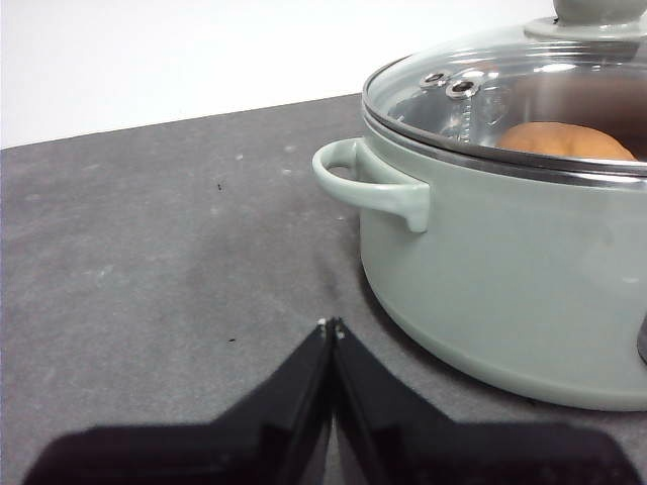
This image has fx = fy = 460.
Query: Does the camera see the pot seen at column 505, row 272 at a greater distance than the orange-brown potato seen at column 566, row 141? Return a boolean.
Result: False
Query: Does the spot at pixel column 550, row 407 appear deeper in the image than the spot at pixel column 272, row 224? Return a boolean.
Result: False
Query: Going by depth from the camera, is the spot at pixel column 242, row 301 the nearer one relative to the spot at pixel column 455, row 427? Return a boolean.
Result: False
Query: Give the 3D distance separating the spot at pixel column 266, row 161 and the orange-brown potato seen at column 566, row 141. Use inches.
Result: 13.9 in.
